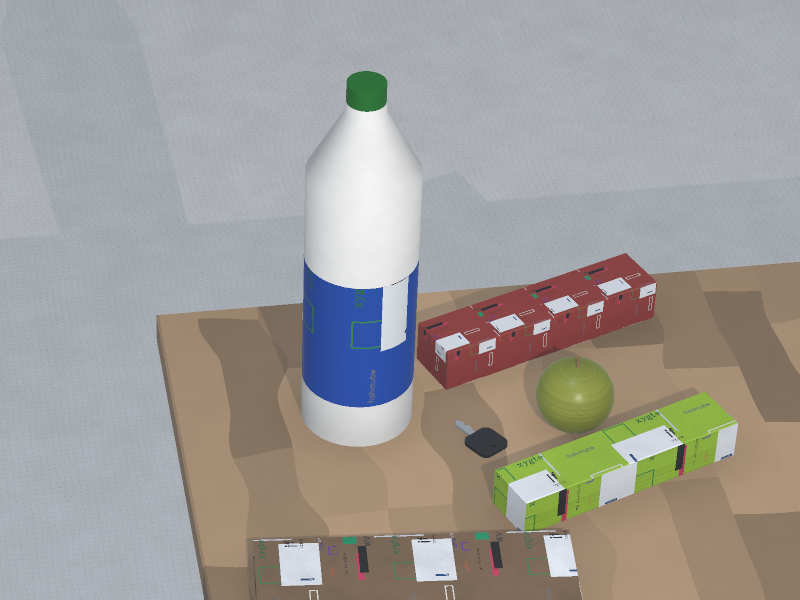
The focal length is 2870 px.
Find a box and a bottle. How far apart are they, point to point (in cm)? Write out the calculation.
Box: pixel (535, 320), depth ≈ 231.8 cm
Bottle: pixel (360, 273), depth ≈ 214.2 cm
Difference in the image plane ≈ 14.4 cm
Depth difference = 231.8 - 214.2 = 17.6 cm
Distance = √(difference in the image plane² + depth difference²) = √(14.4² + 17.6²) = 22.7 cm
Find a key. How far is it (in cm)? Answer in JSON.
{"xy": [482, 440], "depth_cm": 225.1}
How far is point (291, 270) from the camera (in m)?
3.57
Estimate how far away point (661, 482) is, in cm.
222.1
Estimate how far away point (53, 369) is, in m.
3.40
